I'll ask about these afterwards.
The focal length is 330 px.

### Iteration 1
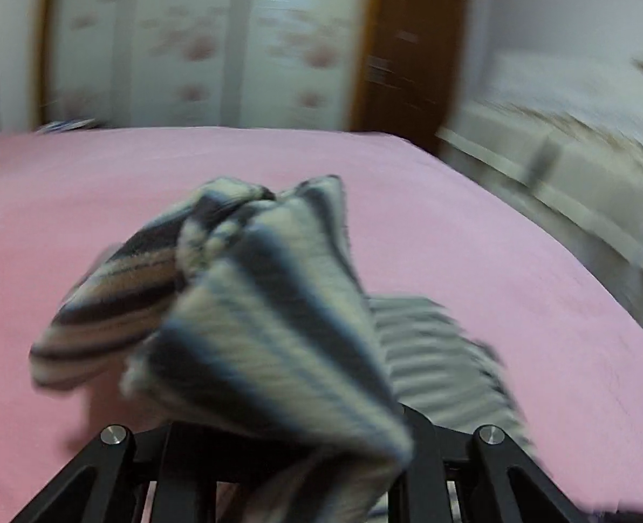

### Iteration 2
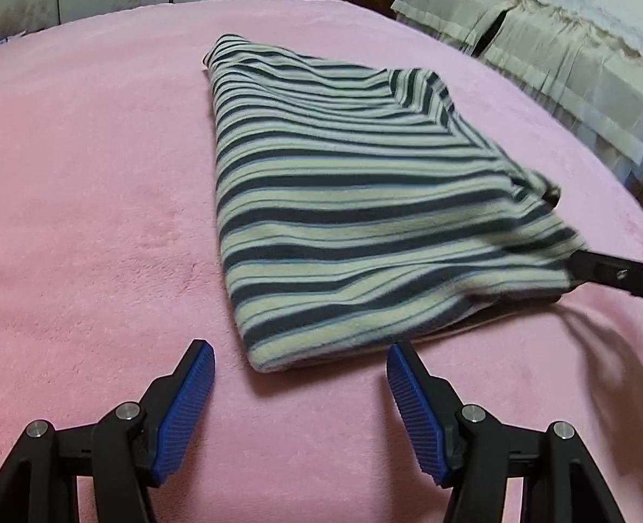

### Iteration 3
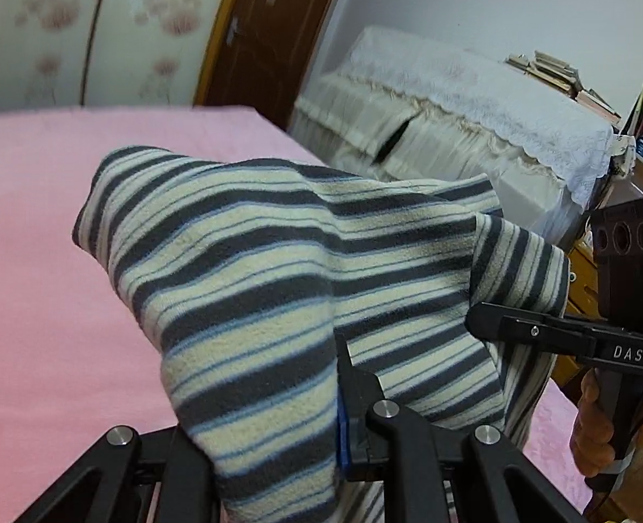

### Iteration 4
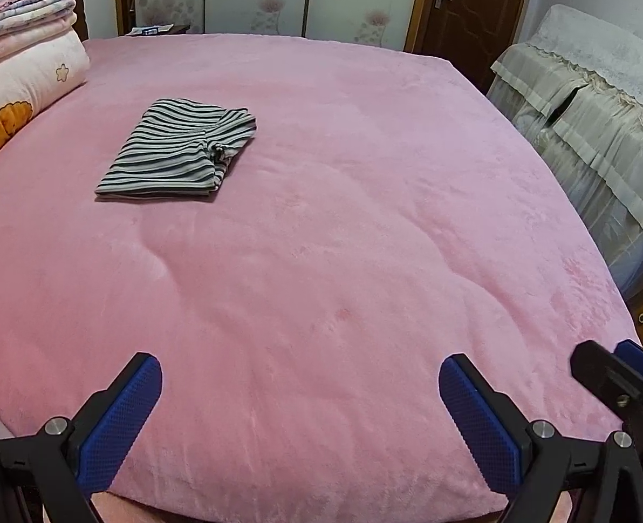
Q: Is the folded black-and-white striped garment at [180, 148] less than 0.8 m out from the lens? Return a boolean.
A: true
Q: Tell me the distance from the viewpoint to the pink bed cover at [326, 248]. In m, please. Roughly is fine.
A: 0.5
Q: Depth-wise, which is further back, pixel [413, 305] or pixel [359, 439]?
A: pixel [413, 305]
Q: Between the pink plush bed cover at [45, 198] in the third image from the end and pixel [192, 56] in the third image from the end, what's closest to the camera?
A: pink plush bed cover at [45, 198] in the third image from the end
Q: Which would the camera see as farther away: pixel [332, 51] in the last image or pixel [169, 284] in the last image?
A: pixel [332, 51] in the last image
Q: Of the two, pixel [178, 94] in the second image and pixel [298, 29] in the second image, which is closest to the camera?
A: pixel [178, 94] in the second image
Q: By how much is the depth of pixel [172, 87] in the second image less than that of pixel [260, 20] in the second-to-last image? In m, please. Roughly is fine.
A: 1.8
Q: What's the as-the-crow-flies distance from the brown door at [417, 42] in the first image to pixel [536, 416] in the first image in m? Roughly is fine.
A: 2.9
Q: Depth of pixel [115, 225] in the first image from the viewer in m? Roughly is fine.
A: 0.5
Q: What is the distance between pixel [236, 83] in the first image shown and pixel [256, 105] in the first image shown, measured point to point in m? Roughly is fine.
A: 0.2
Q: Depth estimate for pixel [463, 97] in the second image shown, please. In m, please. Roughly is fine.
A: 0.5
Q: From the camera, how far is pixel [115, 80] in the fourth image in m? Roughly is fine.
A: 0.9
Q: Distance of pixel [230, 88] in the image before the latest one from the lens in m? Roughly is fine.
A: 2.4
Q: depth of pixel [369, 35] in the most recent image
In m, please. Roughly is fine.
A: 1.9
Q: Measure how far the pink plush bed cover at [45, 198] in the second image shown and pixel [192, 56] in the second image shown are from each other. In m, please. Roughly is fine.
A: 0.4
